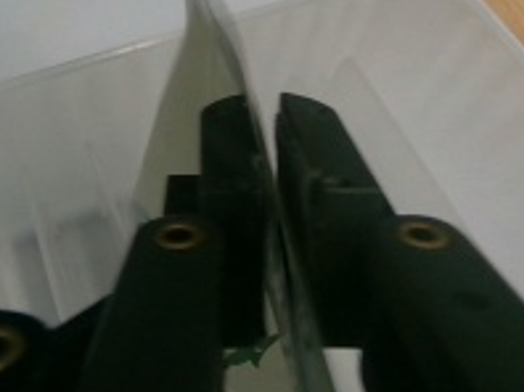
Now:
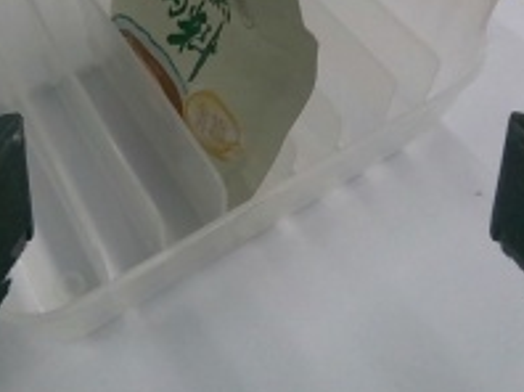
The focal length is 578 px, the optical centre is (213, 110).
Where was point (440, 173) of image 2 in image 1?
out of view
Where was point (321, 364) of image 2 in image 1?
out of view
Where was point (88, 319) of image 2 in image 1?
out of view
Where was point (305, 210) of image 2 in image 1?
out of view
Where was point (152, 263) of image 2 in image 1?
out of view
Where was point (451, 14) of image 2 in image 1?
out of view
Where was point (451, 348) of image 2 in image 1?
out of view
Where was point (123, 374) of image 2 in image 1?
out of view
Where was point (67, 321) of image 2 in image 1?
out of view
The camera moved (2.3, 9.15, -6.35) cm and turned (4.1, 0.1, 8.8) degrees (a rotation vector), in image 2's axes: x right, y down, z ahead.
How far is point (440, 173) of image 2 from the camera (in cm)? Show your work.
Same point in image 1: out of view, so can't triangulate
Depth ≈ 27.0 cm
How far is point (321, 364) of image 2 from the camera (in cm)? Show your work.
Same point in image 1: out of view, so can't triangulate
Depth ≈ 21.9 cm
